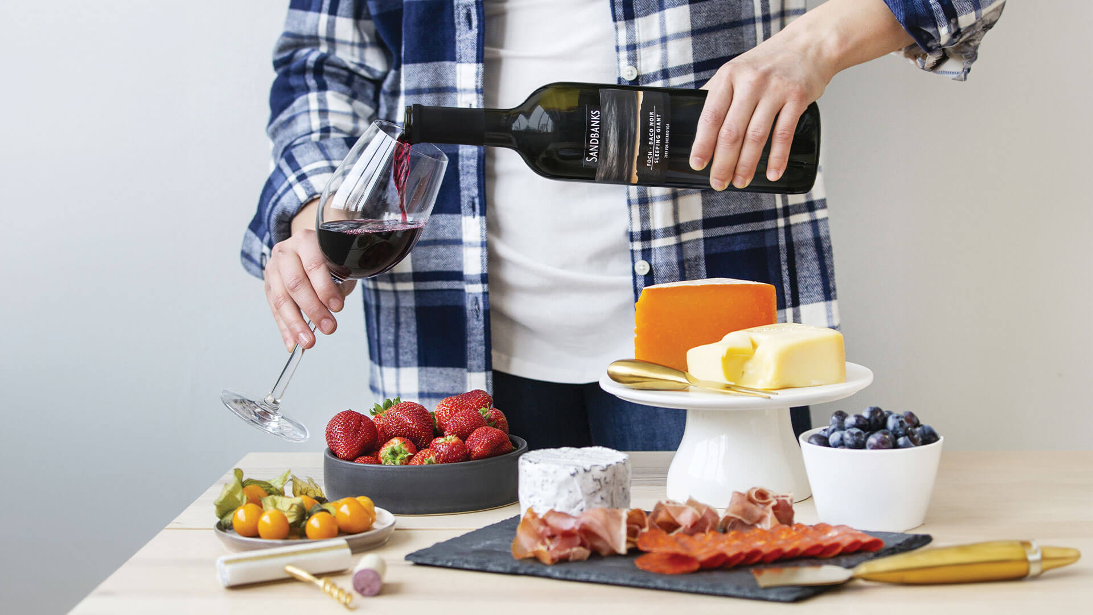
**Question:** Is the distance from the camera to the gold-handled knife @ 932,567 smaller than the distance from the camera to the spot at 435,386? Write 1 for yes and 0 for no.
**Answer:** 1

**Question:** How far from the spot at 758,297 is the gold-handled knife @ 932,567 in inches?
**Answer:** 12.5 in

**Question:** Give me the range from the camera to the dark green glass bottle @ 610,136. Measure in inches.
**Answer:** 35.9 in

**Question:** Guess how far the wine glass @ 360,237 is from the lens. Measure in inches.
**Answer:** 36.2 in

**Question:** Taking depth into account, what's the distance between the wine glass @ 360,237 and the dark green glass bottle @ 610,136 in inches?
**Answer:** 7.8 in

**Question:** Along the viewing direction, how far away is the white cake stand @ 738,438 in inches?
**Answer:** 34.7 in

